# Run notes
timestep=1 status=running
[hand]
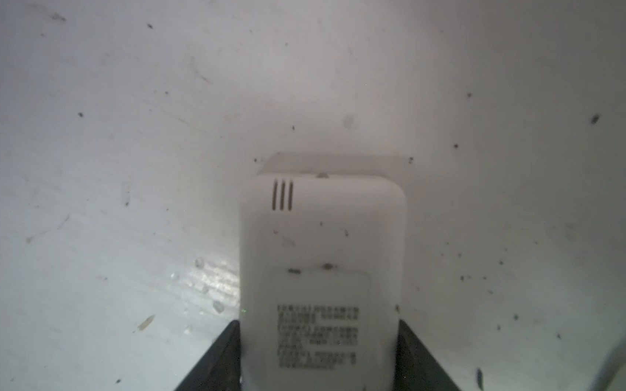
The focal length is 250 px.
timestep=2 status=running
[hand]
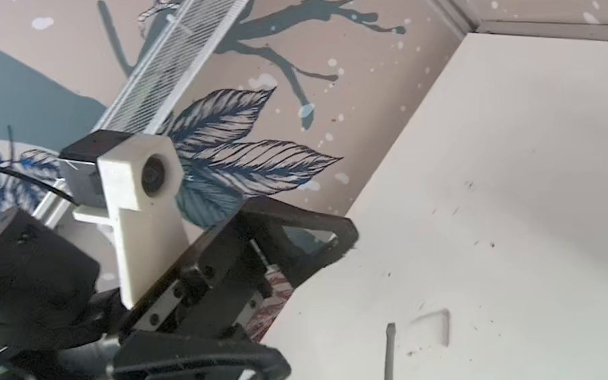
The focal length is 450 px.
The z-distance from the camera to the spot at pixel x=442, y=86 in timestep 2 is 72.0 cm.
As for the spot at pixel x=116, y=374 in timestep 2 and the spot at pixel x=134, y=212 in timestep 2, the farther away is the spot at pixel x=134, y=212 in timestep 2.
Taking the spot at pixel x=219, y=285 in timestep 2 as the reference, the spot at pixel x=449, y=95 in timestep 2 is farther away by 38.8 cm.
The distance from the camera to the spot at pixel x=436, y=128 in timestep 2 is 67.6 cm.
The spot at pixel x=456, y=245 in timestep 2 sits 51.8 cm from the camera.
